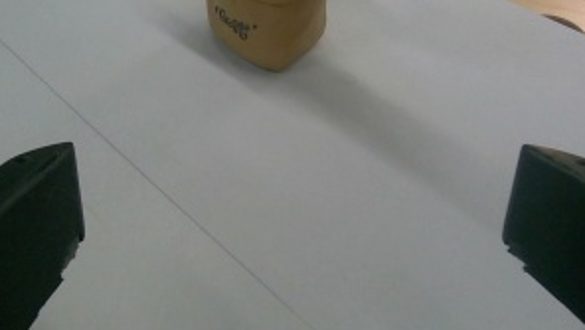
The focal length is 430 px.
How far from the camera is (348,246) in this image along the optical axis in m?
0.235

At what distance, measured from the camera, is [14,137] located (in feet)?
0.836

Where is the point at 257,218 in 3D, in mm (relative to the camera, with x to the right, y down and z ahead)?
(-20, 29, 239)

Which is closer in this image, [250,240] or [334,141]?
[250,240]

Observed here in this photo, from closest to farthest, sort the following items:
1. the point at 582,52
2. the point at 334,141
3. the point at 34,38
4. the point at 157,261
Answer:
the point at 157,261 < the point at 334,141 < the point at 34,38 < the point at 582,52

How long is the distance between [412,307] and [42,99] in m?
0.258

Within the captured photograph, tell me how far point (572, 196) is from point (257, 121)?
8.17 inches

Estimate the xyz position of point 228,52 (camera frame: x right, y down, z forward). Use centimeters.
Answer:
(-4.7, -8.2, 30.4)

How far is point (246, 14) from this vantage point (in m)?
0.259

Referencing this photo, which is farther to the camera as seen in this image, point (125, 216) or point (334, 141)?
point (334, 141)

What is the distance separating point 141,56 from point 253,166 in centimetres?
12.4

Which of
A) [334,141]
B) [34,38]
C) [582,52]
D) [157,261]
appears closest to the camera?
[157,261]

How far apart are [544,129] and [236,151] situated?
0.196 m

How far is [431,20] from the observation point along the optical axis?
1.098 feet

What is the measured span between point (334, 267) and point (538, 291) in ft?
0.333

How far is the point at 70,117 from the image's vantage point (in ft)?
0.873

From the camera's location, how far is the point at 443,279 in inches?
9.06

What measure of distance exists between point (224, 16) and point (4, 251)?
239 millimetres

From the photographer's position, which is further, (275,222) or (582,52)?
(582,52)

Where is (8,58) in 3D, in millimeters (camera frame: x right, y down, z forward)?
(-207, -78, 289)

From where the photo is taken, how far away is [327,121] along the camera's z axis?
277mm

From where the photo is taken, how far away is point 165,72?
0.291 metres

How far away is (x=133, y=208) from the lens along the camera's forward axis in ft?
0.776
